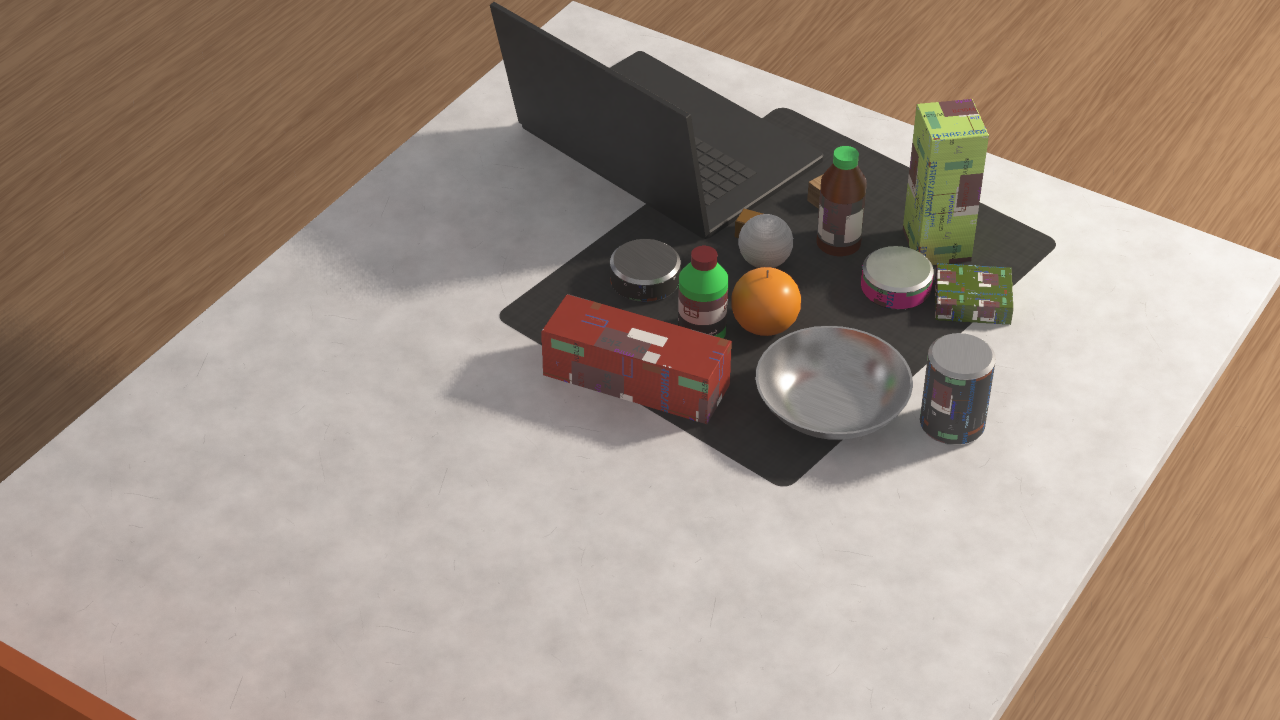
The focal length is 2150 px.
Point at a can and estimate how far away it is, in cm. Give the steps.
Pixel: (957, 388)
Edge pixels: (948, 444), (965, 334)
Size in the image = √((965 − 948)² + (444 − 334)²) = 111 px
Actual size ≈ 12.5 cm
Depth = focal length × actual size ÷ size in the image = 2150 × 12.5 ÷ 111 = 242.1 cm
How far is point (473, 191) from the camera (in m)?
2.746
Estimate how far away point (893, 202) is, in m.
2.731
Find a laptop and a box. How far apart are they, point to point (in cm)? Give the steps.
Laptop: at (648, 128), depth ≈ 259.0 cm
Box: at (636, 358), depth ≈ 241.5 cm
Gap across the image ≈ 27.7 cm
Depth gap = 259.0 − 241.5 = 17.5 cm
Straight-line distance = √(gap across the image² + depth gap²) = √(27.7² + 17.5²) = 32.8 cm
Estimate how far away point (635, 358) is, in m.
2.415
